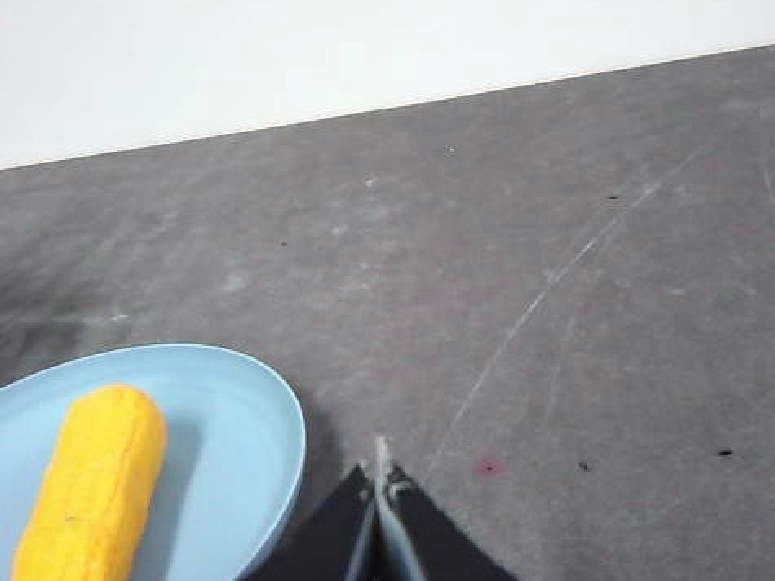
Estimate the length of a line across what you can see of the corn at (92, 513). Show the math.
Real size ≈ 4.0 cm
Opposite edges: (37, 495), (142, 530)
Size in pixels = √((142 − 37)² + (530 − 495)²) = 111 px
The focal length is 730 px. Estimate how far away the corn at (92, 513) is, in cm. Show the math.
Depth = focal length × real size / size in pixels = 730 × 4.0 / 111 = 26.3 cm
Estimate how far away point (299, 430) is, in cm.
30.3
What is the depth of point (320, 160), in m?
0.642
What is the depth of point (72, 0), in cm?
70.1
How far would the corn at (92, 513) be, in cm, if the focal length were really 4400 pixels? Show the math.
Depth = focal length × real size / size in pixels = 4400 × 4.0 / 111 = 158.6 cm
